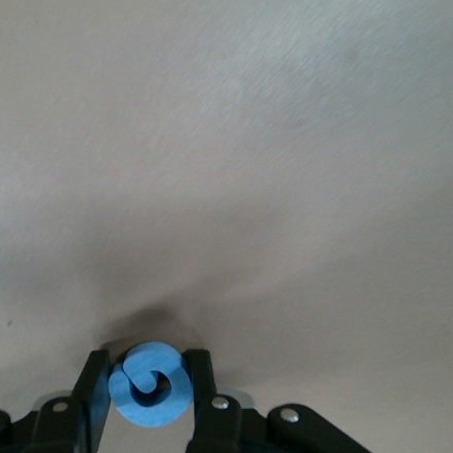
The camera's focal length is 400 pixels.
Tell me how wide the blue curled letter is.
around 30 mm
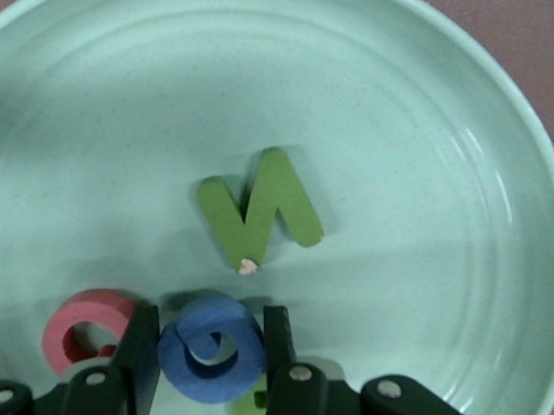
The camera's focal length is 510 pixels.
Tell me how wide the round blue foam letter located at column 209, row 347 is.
around 32 mm
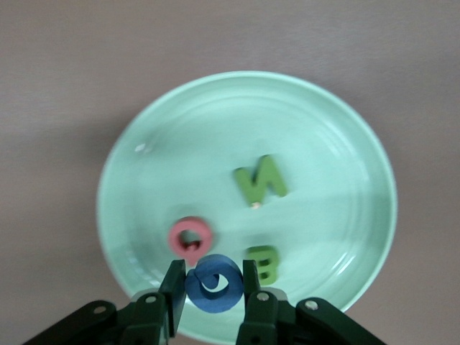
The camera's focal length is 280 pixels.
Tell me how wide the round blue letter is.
around 31 mm
